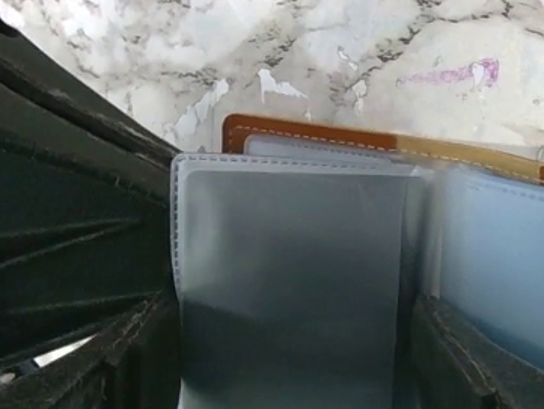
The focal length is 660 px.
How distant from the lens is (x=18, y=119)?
0.124m

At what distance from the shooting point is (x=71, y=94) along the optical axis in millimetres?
140

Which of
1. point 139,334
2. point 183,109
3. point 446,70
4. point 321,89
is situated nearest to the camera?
point 139,334

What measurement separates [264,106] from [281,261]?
0.199 ft

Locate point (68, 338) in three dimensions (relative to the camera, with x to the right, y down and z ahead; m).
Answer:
(-0.045, 0.030, 0.149)

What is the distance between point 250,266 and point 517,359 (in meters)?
0.063

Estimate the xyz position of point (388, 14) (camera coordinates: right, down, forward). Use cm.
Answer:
(2.7, -4.4, 15.2)

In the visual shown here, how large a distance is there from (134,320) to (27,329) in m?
0.038

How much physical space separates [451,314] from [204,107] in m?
0.115

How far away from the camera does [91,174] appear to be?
0.133 m

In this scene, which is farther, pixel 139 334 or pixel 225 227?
pixel 225 227

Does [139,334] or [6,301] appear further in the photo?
[6,301]

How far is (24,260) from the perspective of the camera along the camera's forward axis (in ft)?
0.457

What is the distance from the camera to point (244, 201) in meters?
0.141

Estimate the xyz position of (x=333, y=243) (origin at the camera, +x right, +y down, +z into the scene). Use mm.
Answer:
(14, 9, 143)

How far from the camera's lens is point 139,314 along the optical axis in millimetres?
131

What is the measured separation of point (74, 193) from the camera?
0.446 ft

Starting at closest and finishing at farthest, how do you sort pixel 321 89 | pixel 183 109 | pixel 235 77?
pixel 321 89 < pixel 235 77 < pixel 183 109

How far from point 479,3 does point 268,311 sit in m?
0.080

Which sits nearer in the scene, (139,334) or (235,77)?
(139,334)

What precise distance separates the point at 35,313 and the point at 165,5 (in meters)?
0.116

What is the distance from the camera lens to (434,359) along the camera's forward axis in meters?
0.116

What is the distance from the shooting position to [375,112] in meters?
0.158
